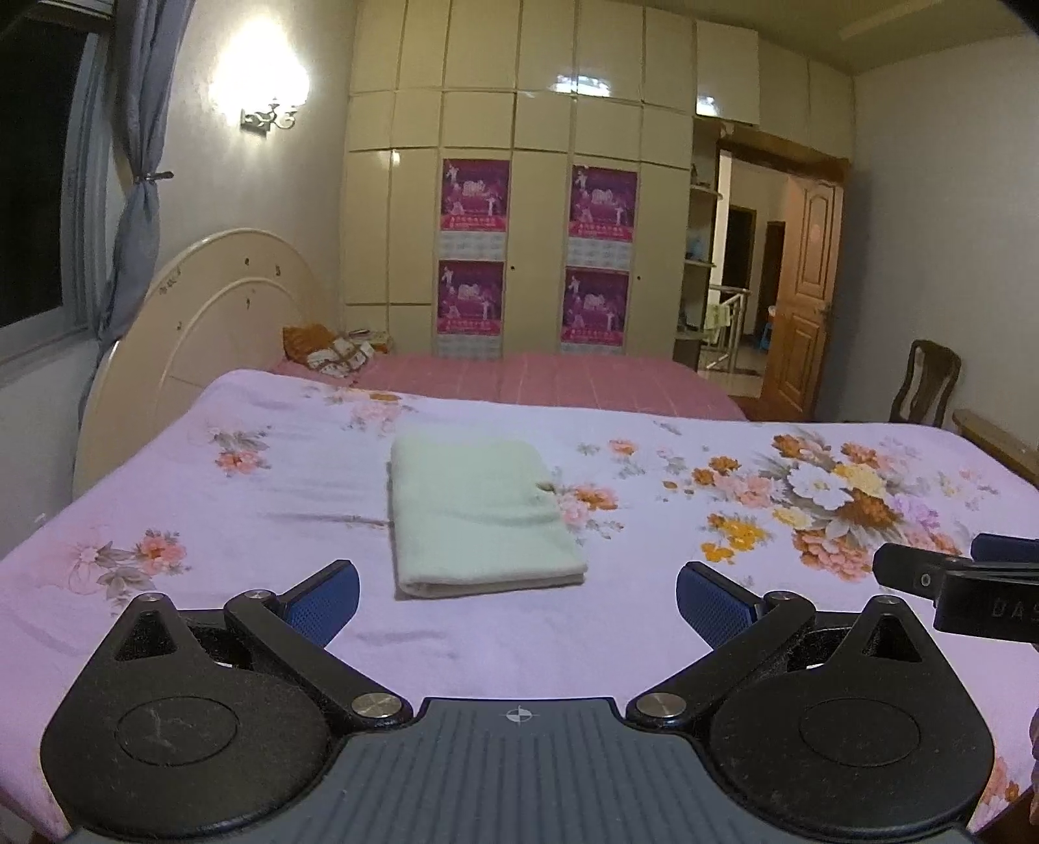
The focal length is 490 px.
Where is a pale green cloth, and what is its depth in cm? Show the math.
Position in the image: (484, 513)
Endpoints: (388, 514), (557, 497)
Size in the image = √((557 − 388)² + (514 − 497)²) = 170 px
Real size ≈ 18.4 cm
Distance from the camera = focal length × real size ÷ size in the image = 490 × 18.4 ÷ 170 = 53.0 cm
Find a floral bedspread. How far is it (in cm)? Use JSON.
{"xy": [639, 606], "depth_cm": 42.9}
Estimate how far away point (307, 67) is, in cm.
153.4
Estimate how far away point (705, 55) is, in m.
1.96
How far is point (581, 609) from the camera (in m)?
0.42
